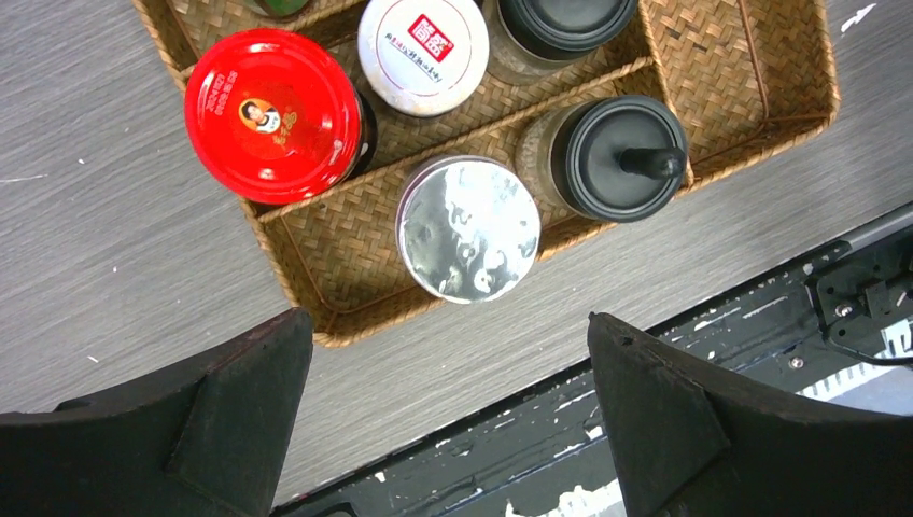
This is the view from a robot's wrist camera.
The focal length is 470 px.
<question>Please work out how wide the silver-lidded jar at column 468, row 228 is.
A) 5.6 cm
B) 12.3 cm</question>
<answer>A</answer>
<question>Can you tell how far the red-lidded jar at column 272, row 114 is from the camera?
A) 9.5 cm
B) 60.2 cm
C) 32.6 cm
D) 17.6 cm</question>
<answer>D</answer>
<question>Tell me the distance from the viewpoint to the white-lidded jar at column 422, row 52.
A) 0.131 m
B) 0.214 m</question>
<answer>B</answer>
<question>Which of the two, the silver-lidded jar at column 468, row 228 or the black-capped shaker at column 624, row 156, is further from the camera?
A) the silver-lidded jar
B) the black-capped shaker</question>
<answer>B</answer>
